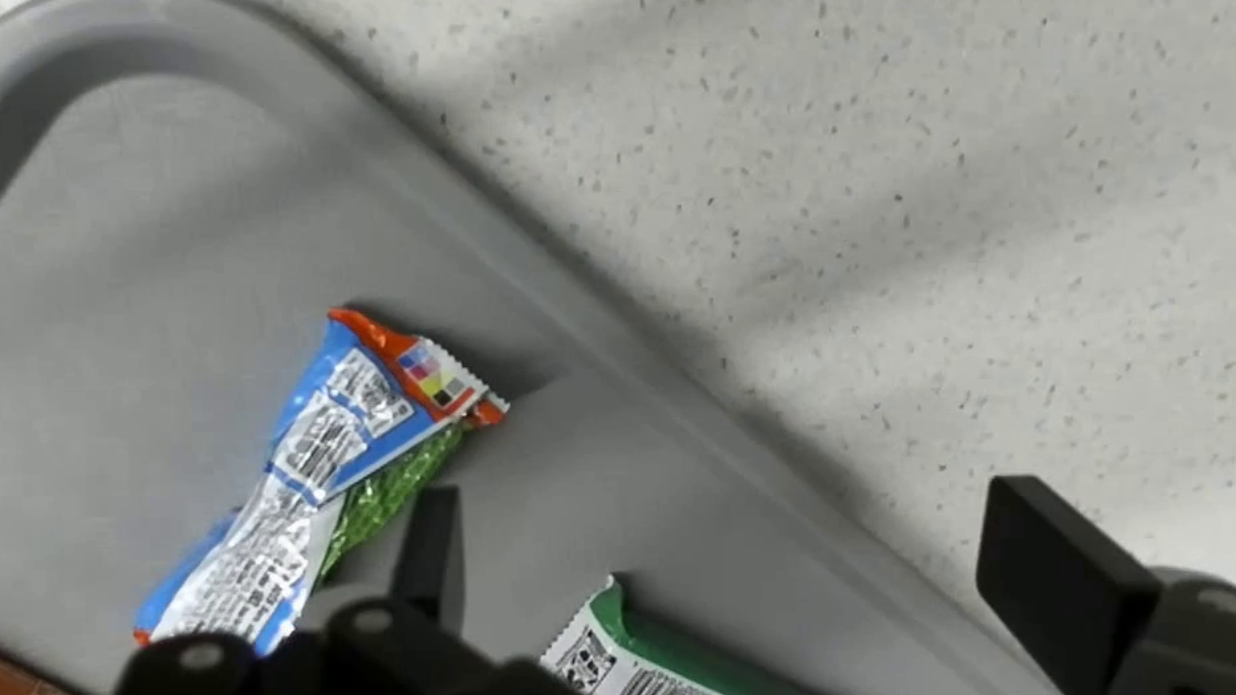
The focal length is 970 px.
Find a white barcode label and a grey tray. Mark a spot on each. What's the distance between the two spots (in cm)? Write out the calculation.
White barcode label: at (357, 383), depth: about 24.3 cm
Grey tray: at (151, 191), depth: about 24.0 cm
Gap across the image: about 6.9 cm
Depth gap = 24.3 - 24.0 = 0.3 cm
Distance = sqrt(gap across the image^2 + depth gap^2) = sqrt(6.9^2 + 0.3^2) = 6.9 cm
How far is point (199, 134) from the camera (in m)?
0.235
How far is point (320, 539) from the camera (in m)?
0.246
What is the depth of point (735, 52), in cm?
24.3
